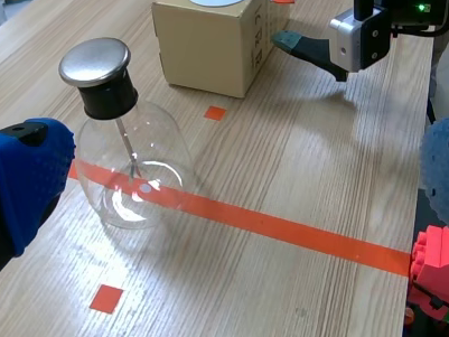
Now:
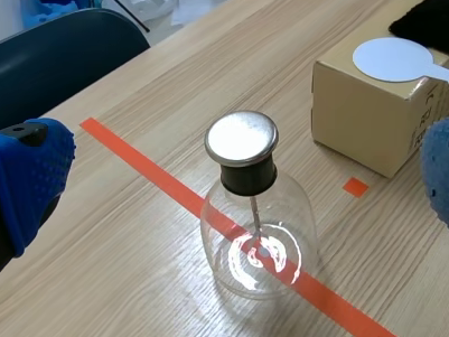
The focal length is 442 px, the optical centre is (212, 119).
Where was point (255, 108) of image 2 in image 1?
hidden
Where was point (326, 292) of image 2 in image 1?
[210, 203]
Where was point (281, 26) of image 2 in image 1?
out of view
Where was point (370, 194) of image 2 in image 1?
[228, 115]
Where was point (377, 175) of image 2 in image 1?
[231, 98]
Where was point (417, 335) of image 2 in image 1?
[292, 210]
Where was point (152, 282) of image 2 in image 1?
[40, 249]
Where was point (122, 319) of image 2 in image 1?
[16, 292]
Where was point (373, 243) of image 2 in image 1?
[240, 152]
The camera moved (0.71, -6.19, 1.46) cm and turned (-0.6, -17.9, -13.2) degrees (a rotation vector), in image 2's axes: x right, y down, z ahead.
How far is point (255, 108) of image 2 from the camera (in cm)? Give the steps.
Same point in image 1: hidden, so can't triangulate
Depth ≈ 54.9 cm
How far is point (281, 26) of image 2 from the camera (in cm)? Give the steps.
Same point in image 1: out of view, so can't triangulate
Depth ≈ 68.1 cm
